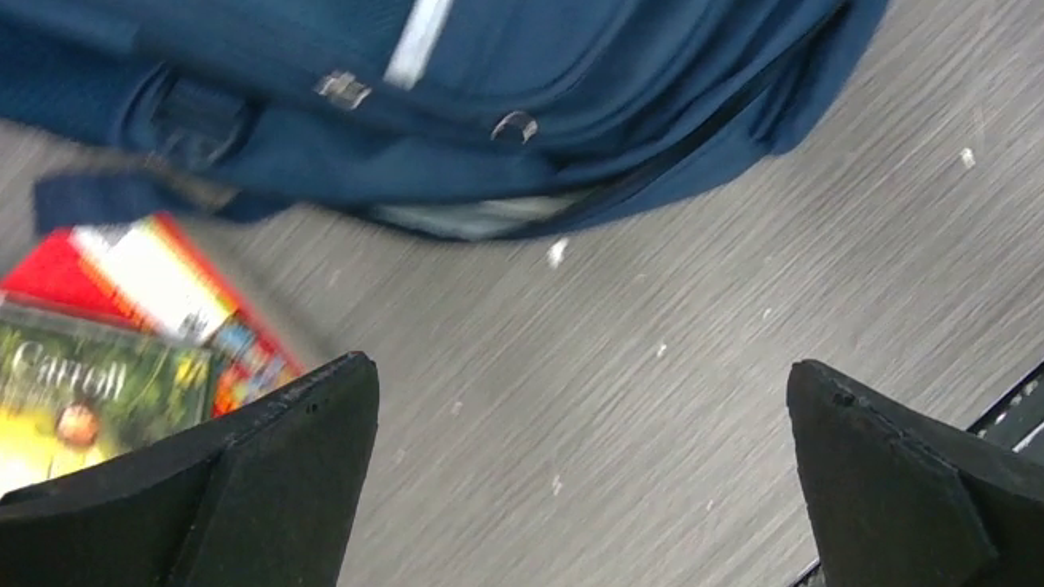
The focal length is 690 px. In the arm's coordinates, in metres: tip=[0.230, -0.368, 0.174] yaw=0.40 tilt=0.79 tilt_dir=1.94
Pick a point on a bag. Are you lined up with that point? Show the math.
Bag: pixel (450, 70)
Spot straight below the gripper: (572, 304)
Gap right in the picture: about -0.040 m
Gap up in the picture: about 0.081 m
Picture right, in the arm's axes = (cos(yaw), sin(yaw)) = (cos(0.40), sin(0.40)) = (0.921, 0.389)
Picture up, in the arm's axes = (-sin(yaw), cos(yaw)) = (-0.389, 0.921)
Move = gap right * picture right + gap up * picture up = -0.040 * (0.921, 0.389) + 0.081 * (-0.389, 0.921) = (-0.068, 0.059) m
New position = tip + move = (0.230, -0.368) + (-0.068, 0.059) = (0.162, -0.309) m
Distance to move = sqrt((-0.068)^2 + 0.059^2) = 0.090 m
Lined up (within 0.02 m)? 0.090 >= 0.02, so no
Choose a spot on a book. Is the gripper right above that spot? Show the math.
Book: pixel (50, 390)
Spot straight below the gripper: (572, 304)
Gap right in the picture: about -0.208 m
Gap up in the picture: about -0.032 m
Picture right, in the arm's axes = (cos(yaw), sin(yaw)) = (cos(0.40), sin(0.40)) = (0.921, 0.389)
Picture up, in the arm's axes = (-sin(yaw), cos(yaw)) = (-0.389, 0.921)
Move = gap right * picture right + gap up * picture up = -0.208 * (0.921, 0.389) + (-0.032) * (-0.389, 0.921) = (-0.179, -0.110) m
New position = tip + move = (0.230, -0.368) + (-0.179, -0.110) = (0.051, -0.478) m
Distance to move = sqrt((-0.179)^2 + (-0.110)^2) = 0.210 m
Lined up (within 0.02 m)? 0.210 >= 0.02, so no
